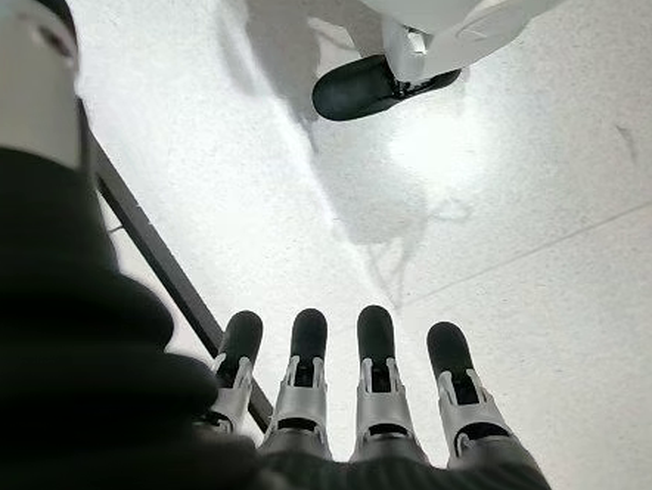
Q: Work out how far the spot at pixel column 592, row 98 is from the camera's viewpoint.
(a) 12 cm
(b) 54 cm
(c) 25 cm
(d) 115 cm
A: b
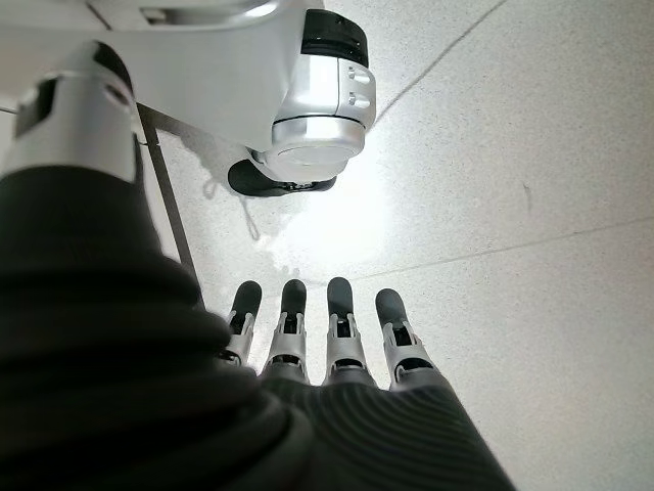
Q: Work out how far the spot at pixel column 164, row 209 is from the camera's viewpoint.
(a) 98 cm
(b) 47 cm
(c) 428 cm
(d) 205 cm
A: b
